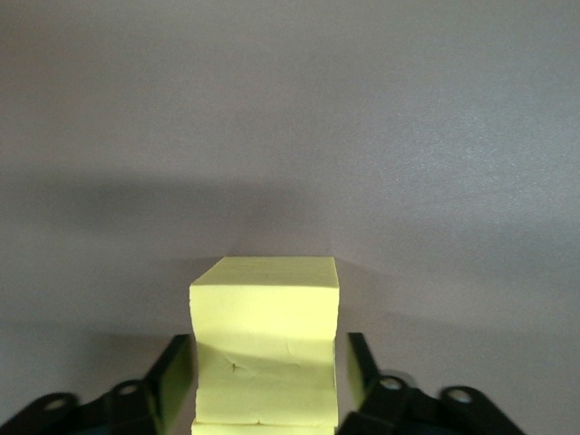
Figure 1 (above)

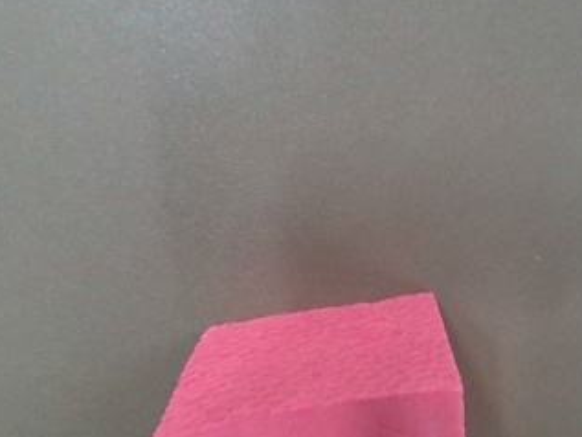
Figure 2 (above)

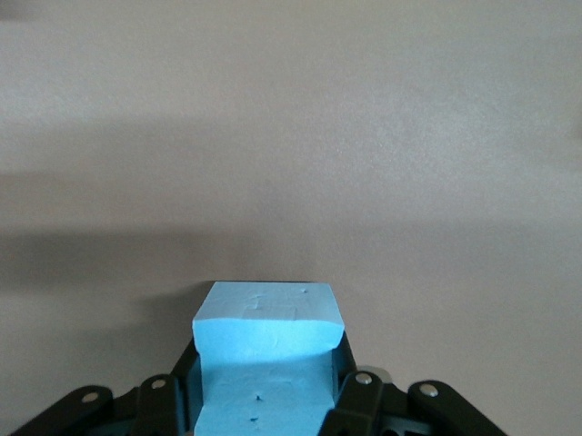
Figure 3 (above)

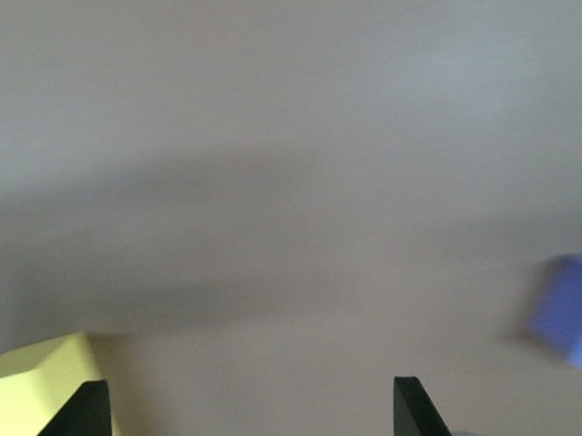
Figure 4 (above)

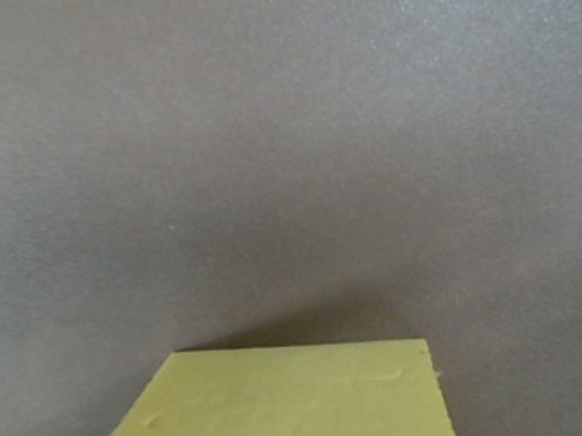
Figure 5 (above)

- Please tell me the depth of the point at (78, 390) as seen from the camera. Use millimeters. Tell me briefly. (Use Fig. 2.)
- It's roughly 196 mm from the lens.
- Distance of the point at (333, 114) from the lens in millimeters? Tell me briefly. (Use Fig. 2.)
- Its depth is about 176 mm.
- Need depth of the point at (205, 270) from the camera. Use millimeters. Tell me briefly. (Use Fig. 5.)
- It's about 167 mm away.
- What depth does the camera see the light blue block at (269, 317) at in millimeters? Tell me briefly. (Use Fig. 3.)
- Depth: 134 mm.
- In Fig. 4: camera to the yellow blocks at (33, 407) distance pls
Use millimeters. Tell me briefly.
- Close to 307 mm.
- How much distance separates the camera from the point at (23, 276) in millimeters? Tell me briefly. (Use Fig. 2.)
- Roughly 192 mm from the viewpoint.
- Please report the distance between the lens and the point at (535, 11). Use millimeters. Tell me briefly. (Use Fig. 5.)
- Around 152 mm.
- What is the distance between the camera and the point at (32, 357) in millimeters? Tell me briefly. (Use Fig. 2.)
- 195 mm or so.
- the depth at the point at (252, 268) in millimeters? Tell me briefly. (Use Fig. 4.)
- 349 mm from the camera.
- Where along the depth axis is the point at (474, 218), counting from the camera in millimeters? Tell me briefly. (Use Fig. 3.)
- I'd estimate 210 mm.
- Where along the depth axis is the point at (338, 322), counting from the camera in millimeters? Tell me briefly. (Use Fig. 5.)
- It's about 166 mm away.
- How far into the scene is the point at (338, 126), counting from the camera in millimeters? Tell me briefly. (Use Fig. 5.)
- It's roughly 160 mm from the lens.
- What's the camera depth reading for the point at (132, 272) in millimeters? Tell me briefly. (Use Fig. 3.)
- The camera is 195 mm from the point at (132, 272).
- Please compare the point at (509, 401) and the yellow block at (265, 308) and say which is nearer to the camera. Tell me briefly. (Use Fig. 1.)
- The yellow block at (265, 308) is nearer the lens.
